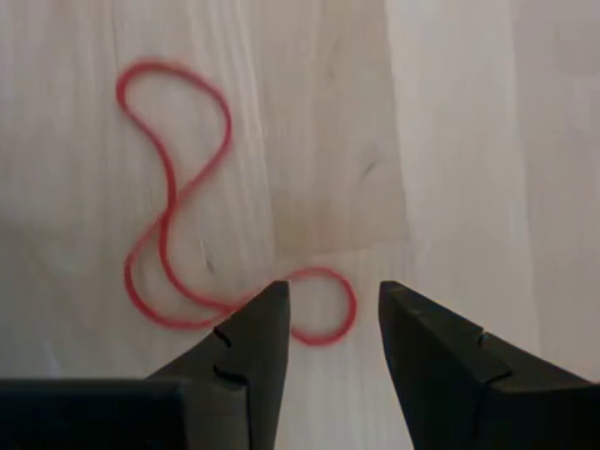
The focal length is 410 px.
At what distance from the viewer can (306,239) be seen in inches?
5.59

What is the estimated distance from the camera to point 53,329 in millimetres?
134

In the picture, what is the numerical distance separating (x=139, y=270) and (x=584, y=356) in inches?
6.52

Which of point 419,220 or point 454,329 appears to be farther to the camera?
point 419,220

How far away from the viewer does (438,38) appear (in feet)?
0.479

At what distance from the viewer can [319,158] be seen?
142 mm

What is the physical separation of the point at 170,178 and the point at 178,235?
2.0 cm

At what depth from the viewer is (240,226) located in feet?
0.459

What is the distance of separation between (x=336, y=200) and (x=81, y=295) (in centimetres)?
9.3

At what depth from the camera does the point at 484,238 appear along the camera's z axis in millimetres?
148

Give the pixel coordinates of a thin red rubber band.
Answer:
[176, 206]

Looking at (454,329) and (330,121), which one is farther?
(330,121)

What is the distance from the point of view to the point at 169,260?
13.8 centimetres

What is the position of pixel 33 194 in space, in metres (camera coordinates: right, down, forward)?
(-0.090, -0.010, 0.133)

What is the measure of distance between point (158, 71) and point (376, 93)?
0.250 feet

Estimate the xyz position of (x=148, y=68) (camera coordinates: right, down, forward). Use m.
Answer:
(-0.052, -0.053, 0.136)

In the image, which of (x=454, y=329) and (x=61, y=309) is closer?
(x=454, y=329)

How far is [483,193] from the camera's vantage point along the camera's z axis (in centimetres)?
14.8
